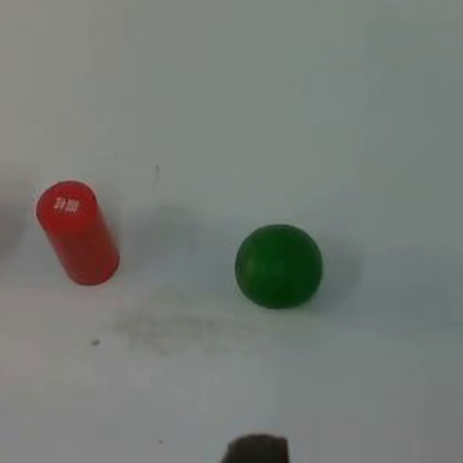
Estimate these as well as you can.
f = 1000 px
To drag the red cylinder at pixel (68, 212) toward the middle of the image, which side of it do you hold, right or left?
right
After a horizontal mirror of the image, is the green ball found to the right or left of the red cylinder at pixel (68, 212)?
left
